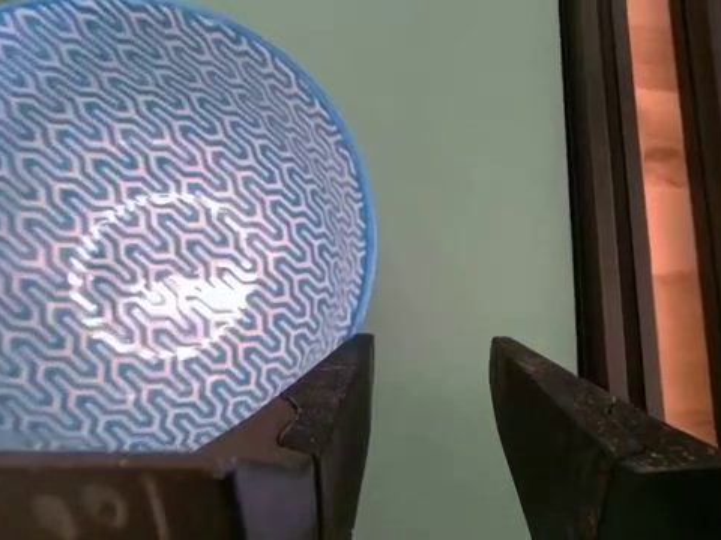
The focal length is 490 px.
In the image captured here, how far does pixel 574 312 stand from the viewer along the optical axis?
186 millimetres

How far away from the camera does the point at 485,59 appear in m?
0.203

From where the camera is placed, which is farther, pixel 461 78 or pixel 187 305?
pixel 461 78

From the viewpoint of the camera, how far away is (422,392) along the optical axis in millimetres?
174

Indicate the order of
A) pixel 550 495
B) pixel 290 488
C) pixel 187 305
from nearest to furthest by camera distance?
pixel 290 488, pixel 550 495, pixel 187 305

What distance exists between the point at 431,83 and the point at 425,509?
161 millimetres

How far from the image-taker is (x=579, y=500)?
0.064 m

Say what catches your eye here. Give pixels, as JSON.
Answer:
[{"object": "light blue bowl", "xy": [126, 225]}]

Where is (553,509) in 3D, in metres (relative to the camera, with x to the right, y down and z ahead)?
(0.029, 0.037, 0.073)

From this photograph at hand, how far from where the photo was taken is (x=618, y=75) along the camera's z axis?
19.8cm

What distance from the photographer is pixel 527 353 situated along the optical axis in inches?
3.62

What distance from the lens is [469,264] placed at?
0.185 metres

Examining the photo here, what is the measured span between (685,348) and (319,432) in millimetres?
174

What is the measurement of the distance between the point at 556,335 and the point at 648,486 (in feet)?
0.463

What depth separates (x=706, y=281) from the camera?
0.611ft

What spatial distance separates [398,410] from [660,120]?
16.3 centimetres

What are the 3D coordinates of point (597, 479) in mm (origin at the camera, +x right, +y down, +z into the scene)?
(30, 26, 60)

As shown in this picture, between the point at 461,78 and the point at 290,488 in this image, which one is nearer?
the point at 290,488
